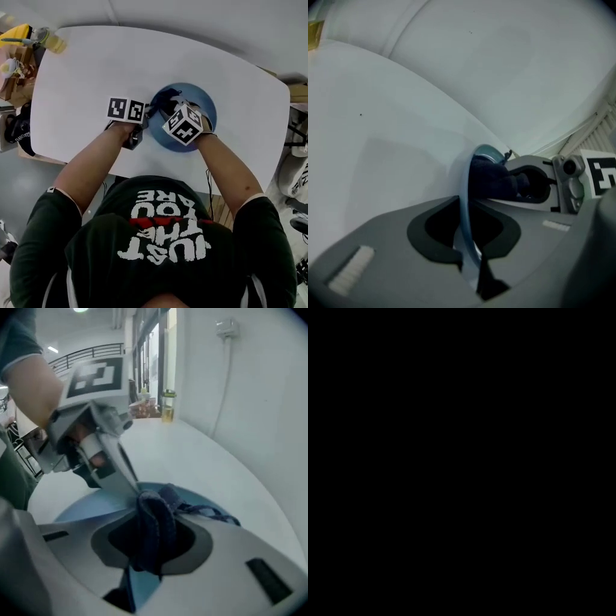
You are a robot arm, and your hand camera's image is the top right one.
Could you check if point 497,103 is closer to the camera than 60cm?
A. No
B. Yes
B

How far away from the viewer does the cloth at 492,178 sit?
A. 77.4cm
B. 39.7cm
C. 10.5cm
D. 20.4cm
C

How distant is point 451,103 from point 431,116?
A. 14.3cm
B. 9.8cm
A

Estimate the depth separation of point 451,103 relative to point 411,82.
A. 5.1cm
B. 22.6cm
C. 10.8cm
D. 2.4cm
C

